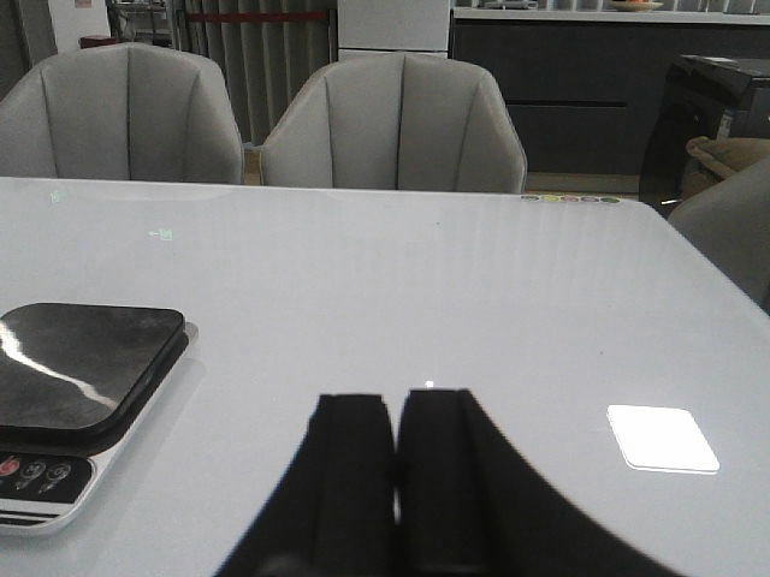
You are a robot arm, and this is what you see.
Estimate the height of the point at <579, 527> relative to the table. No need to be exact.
It's 20 cm up.

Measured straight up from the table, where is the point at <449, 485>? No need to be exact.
Its height is 19 cm.

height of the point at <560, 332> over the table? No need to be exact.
It's 0 cm up.

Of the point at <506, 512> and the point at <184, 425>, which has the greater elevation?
It's the point at <506, 512>.

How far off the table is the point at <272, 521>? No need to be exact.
Its height is 20 cm.

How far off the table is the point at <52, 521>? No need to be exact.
Its height is 2 cm.

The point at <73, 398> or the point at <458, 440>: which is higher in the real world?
It's the point at <458, 440>.

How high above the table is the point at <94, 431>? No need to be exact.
Its height is 3 cm.

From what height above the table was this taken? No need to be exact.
It's 26 cm up.

